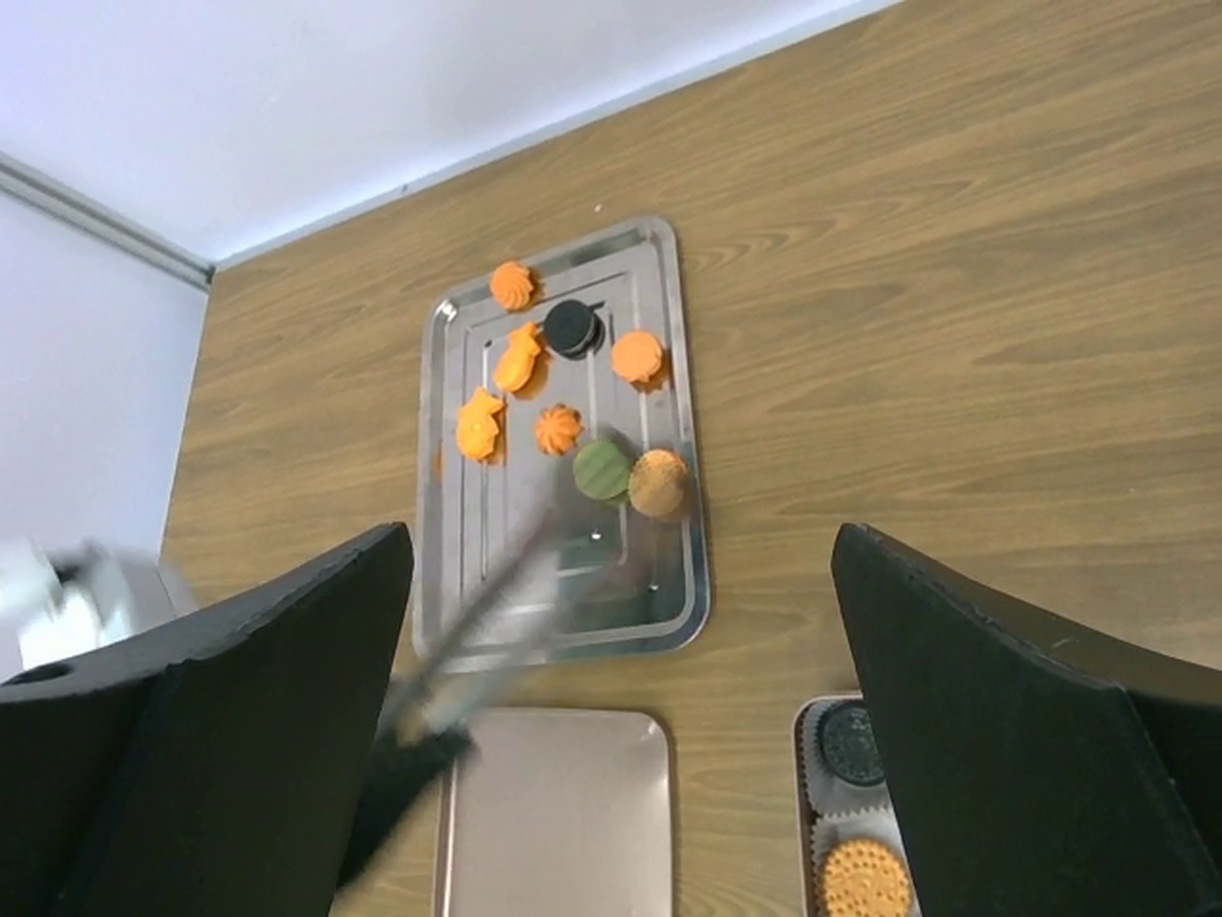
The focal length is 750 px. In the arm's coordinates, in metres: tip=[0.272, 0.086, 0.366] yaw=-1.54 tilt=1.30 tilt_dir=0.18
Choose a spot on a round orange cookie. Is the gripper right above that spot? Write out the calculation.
Round orange cookie: pixel (863, 877)
Going straight down, the gripper lands at: (902, 682)
Error right in the picture ≈ -0.031 m
Error up in the picture ≈ -0.103 m
Picture right, in the arm's axes = (cos(yaw), sin(yaw)) = (cos(-1.54), sin(-1.54)) = (0.031, -1.000)
Picture up, in the arm's axes = (-sin(yaw), cos(yaw)) = (1.000, 0.031)
Move = error right × picture right + error up × picture up = -0.031 × (0.031, -1.000) + (-0.103) × (1.000, 0.031) = (-0.104, 0.028) m
Goal = tip + move = (0.272, 0.086) + (-0.104, 0.028) = (0.168, 0.114) m
Distance to move = √((-0.104)² + 0.028²) = 0.108 m
Lined up (within 0.02 m)? 0.108 ≥ 0.02, so no
